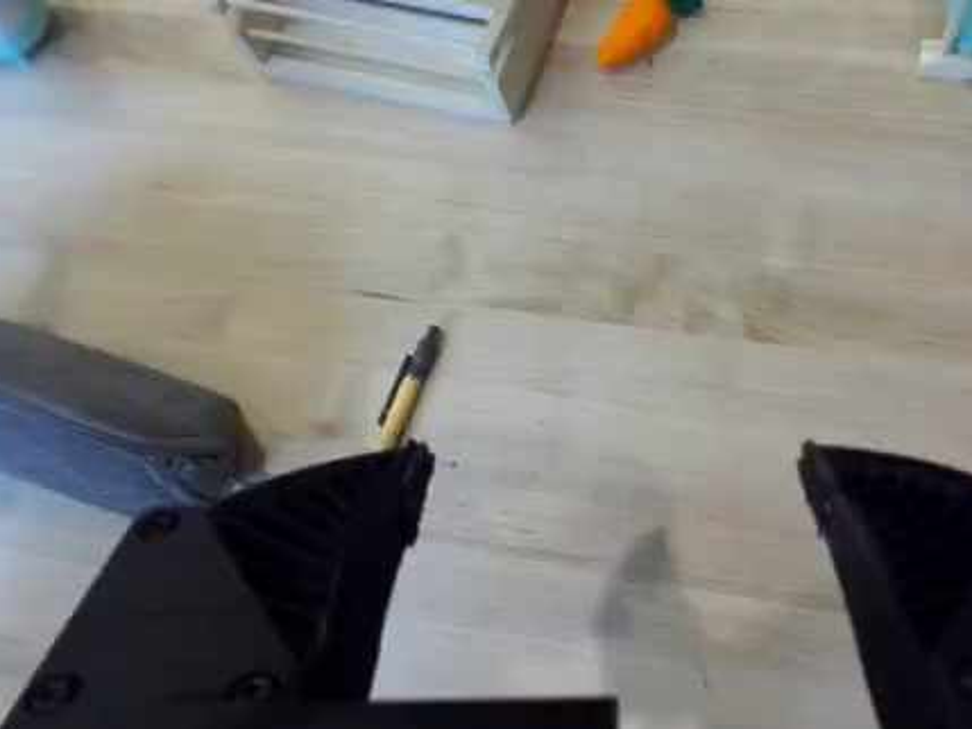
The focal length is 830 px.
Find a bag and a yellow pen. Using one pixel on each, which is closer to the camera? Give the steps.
Bag: at (37, 406), depth: about 41.1 cm
Yellow pen: at (420, 361), depth: about 47.4 cm
Compare the depths: 41.1 < 47.4
Closer to the camera: bag
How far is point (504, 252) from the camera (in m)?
0.496
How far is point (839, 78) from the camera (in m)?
0.503
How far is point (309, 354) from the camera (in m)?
0.494
